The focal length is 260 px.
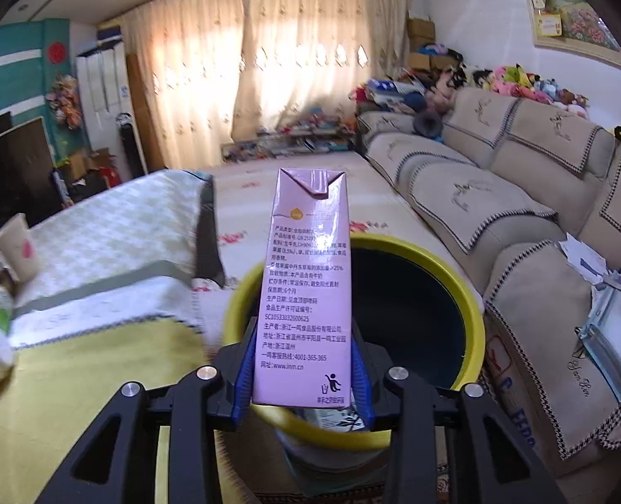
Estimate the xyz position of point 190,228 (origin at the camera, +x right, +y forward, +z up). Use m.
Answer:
(-0.150, 0.298, 0.030)

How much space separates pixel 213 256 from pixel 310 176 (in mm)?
412

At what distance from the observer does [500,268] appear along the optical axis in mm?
661

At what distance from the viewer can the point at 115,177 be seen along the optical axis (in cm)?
179.7

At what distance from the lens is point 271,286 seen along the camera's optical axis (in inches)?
4.32

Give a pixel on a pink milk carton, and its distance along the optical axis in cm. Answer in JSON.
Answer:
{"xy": [304, 289], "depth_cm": 11.0}

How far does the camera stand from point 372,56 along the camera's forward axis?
2059mm

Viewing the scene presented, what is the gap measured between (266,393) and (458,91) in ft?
7.433

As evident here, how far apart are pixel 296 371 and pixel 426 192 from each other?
1.209 metres

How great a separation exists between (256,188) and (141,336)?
1.648 m

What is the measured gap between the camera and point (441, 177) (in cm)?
105.3

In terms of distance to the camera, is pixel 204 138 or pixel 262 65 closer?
pixel 262 65

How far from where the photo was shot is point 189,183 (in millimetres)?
390

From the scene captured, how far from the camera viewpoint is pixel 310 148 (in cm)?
228.0

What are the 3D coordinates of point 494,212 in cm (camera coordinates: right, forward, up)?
(65.6, 74.1, 14.7)

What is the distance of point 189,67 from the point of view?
6.274 ft

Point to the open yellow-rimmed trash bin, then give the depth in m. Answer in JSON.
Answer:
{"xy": [467, 306], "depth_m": 0.206}

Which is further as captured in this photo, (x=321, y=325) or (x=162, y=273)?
(x=162, y=273)

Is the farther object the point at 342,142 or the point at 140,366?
the point at 342,142
